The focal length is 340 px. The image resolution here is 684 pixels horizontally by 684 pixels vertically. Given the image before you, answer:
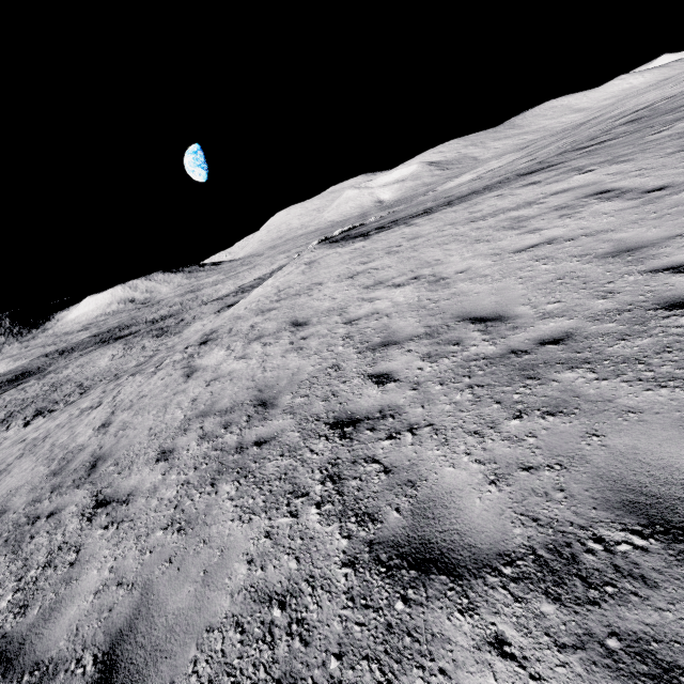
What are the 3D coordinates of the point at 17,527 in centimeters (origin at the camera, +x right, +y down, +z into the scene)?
(-565, 323, 596)

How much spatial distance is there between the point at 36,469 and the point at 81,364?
198 feet

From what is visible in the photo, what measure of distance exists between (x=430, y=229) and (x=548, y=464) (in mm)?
11458

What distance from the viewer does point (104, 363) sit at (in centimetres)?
5066

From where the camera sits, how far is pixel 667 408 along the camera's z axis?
2609mm

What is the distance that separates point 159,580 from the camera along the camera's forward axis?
333 centimetres

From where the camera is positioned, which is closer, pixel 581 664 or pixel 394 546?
pixel 581 664

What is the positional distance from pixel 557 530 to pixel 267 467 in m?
3.20

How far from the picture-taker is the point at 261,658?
90.4 inches

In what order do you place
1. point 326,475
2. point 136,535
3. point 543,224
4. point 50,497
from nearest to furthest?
1. point 326,475
2. point 136,535
3. point 50,497
4. point 543,224

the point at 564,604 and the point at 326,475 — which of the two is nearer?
the point at 564,604

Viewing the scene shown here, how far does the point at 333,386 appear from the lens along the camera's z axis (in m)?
5.71

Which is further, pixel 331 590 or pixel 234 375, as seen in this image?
pixel 234 375

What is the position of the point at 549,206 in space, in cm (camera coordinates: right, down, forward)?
(552, -359, 908)

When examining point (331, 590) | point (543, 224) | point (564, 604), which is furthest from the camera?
point (543, 224)

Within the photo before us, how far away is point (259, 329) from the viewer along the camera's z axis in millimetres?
11836

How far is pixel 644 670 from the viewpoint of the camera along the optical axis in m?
1.52

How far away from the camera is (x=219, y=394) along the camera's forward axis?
25.5ft

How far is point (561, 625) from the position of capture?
1776mm

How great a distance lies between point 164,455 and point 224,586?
3748 mm

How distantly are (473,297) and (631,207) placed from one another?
3882 millimetres

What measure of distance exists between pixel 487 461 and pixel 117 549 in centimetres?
436

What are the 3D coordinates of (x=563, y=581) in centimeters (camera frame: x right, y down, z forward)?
(126, 136, 194)
